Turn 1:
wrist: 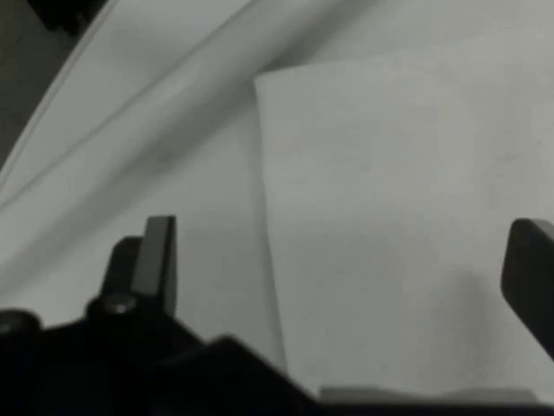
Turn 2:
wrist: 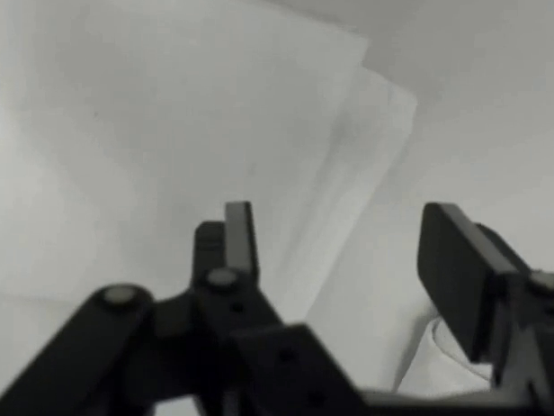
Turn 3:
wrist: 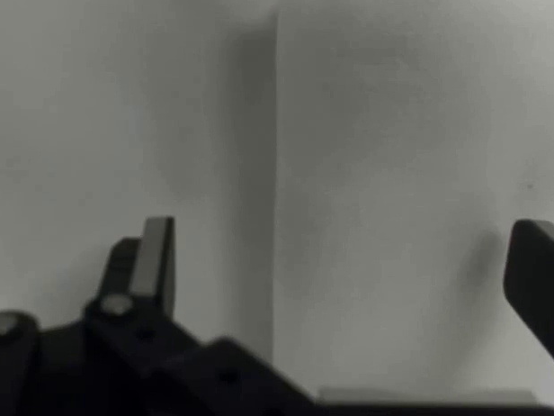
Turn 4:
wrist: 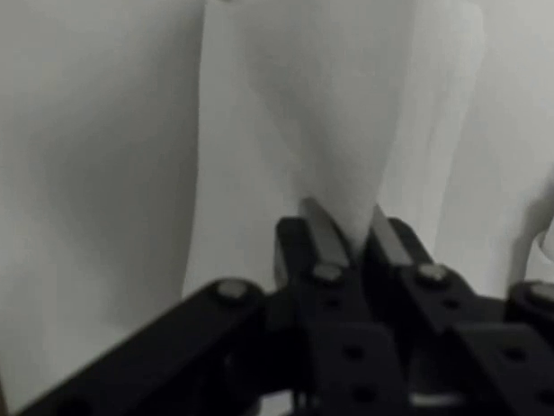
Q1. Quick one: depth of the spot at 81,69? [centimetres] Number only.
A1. 22.8

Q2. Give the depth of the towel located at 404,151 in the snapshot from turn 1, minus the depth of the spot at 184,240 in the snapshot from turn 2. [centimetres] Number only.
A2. -10.7

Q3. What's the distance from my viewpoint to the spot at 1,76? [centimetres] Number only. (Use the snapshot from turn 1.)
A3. 98.2

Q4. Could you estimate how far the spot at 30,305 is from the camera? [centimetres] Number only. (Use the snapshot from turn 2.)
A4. 30.9

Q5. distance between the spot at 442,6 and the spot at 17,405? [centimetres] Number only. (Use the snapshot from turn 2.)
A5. 23.2

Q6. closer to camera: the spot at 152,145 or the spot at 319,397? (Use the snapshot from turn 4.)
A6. spot at 319,397

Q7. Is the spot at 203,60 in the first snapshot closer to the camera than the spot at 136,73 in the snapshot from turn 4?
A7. yes

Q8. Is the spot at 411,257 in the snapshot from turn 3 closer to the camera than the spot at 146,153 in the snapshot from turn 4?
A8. yes

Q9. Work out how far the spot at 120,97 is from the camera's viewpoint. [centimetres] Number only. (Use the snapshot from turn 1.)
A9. 19.0

